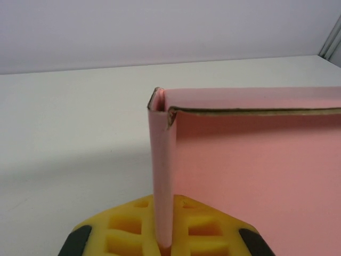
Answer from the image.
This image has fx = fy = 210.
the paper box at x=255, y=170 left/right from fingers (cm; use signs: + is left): -5
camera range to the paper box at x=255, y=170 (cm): 11
